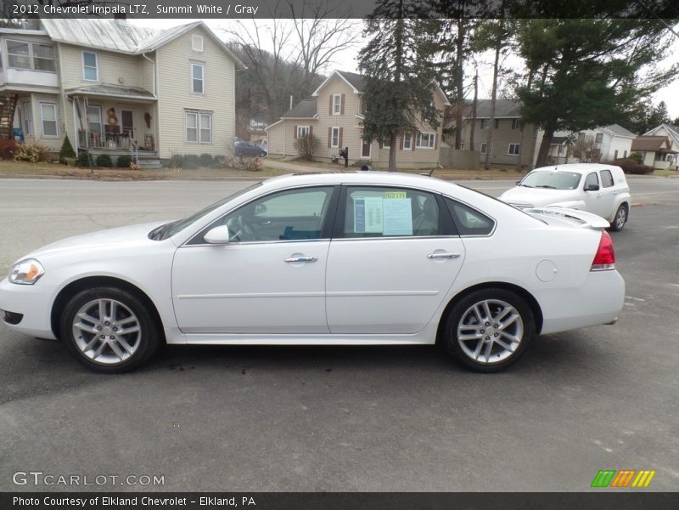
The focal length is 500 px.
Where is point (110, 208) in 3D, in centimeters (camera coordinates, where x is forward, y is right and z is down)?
(1260, -578, -117)

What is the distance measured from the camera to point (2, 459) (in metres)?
2.86

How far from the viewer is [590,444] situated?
10.3ft

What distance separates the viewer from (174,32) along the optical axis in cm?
2925

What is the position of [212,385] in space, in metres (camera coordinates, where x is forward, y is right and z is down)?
(3.81, -0.97, 1.00)

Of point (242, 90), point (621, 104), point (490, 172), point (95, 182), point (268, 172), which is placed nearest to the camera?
point (95, 182)

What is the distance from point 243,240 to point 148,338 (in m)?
1.06

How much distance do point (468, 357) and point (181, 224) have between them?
263 cm

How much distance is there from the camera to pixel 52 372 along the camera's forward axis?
3941 mm

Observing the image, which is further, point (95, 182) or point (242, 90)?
point (242, 90)

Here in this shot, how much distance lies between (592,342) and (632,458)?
2.01m

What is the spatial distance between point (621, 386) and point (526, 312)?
0.94 metres

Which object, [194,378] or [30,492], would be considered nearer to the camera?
[30,492]

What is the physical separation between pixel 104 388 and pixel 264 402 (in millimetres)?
1226

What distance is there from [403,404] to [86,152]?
26.5 meters

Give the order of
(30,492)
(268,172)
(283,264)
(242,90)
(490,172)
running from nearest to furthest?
(30,492), (283,264), (268,172), (490,172), (242,90)

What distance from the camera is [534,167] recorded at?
4631cm

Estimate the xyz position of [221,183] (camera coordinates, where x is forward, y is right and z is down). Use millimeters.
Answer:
(23219, -5476, -3341)

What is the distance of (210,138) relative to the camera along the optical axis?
31.4 metres

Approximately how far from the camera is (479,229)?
4.01 m

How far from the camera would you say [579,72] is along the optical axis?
3550 cm

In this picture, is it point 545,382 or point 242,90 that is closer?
point 545,382

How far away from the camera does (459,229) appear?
399cm
